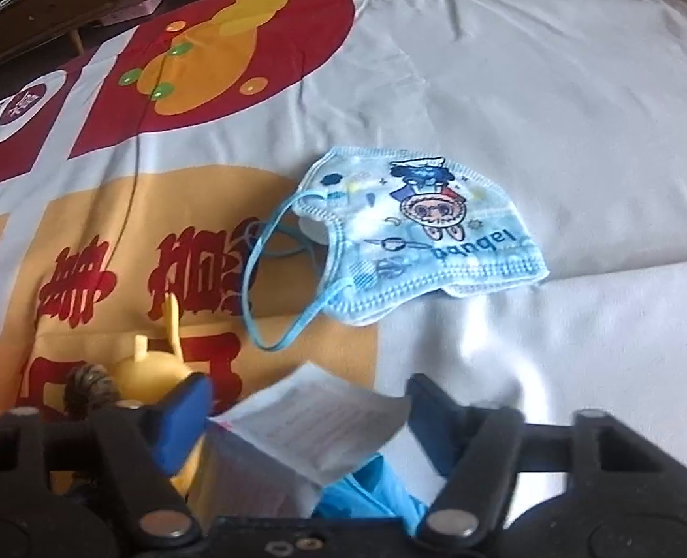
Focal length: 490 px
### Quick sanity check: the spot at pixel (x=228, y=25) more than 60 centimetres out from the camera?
nope

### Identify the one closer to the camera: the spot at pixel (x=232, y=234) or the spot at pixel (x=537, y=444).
the spot at pixel (x=537, y=444)

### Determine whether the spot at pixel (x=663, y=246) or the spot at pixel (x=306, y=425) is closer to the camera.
the spot at pixel (x=306, y=425)

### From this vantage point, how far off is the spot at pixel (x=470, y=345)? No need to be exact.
roughly 17 centimetres

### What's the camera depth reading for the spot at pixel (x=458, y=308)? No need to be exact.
roughly 18 centimetres

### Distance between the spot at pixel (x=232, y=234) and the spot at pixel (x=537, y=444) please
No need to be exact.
roughly 18 centimetres

